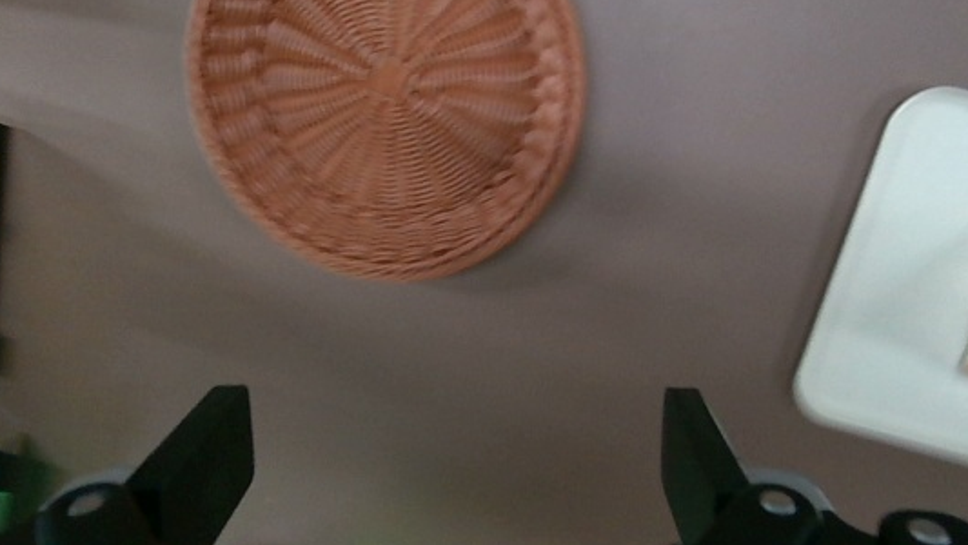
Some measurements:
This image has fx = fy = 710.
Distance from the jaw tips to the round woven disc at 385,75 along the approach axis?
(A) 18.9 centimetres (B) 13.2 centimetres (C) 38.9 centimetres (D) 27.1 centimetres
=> C
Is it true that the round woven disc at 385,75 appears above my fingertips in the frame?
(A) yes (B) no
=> A
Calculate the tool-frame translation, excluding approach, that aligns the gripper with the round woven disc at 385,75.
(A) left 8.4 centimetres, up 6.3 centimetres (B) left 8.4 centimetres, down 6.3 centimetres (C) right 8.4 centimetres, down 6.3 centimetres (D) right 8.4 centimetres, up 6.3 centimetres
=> A
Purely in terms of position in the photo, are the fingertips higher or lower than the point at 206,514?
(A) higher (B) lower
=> A
